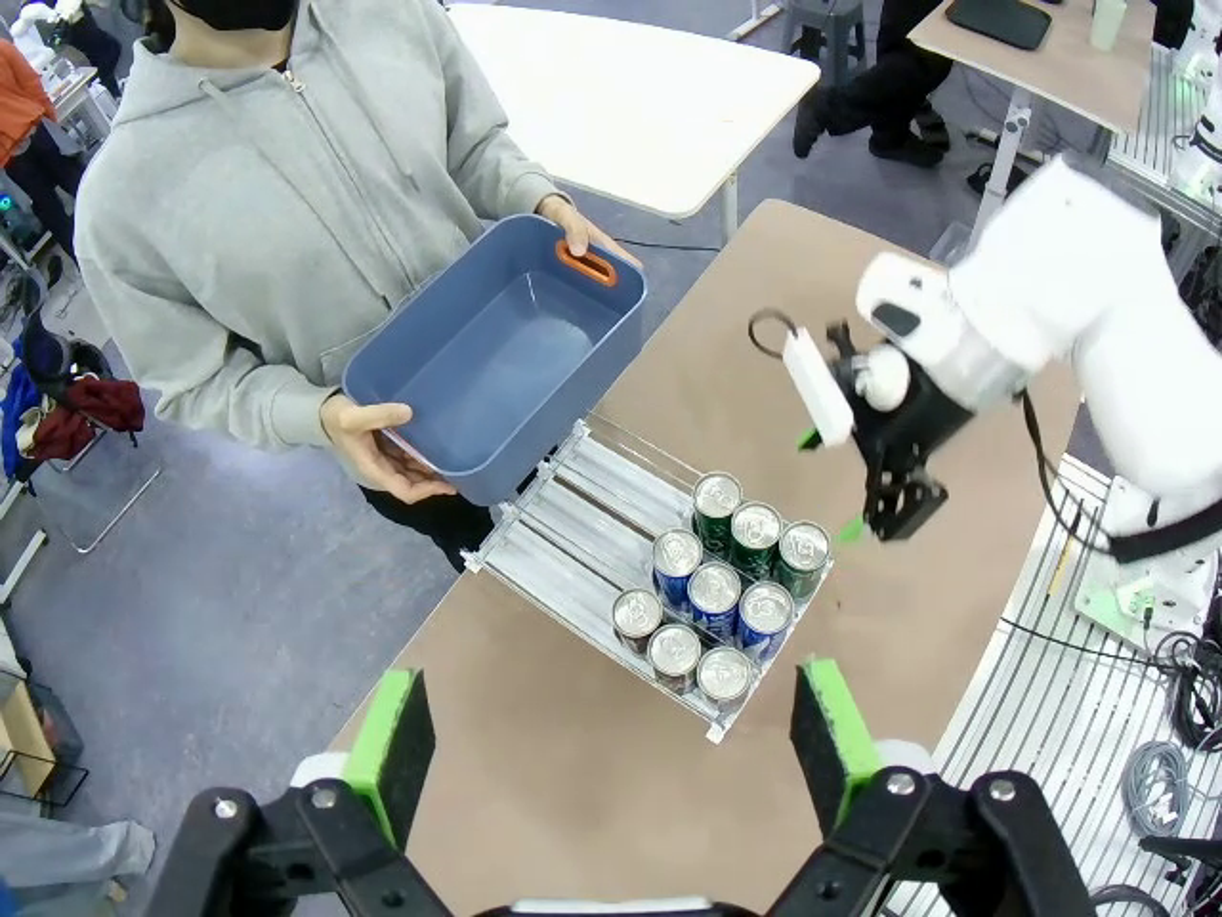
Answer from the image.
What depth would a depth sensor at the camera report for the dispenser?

86.5 cm

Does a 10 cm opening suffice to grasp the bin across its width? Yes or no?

no

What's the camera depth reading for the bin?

74.6 cm

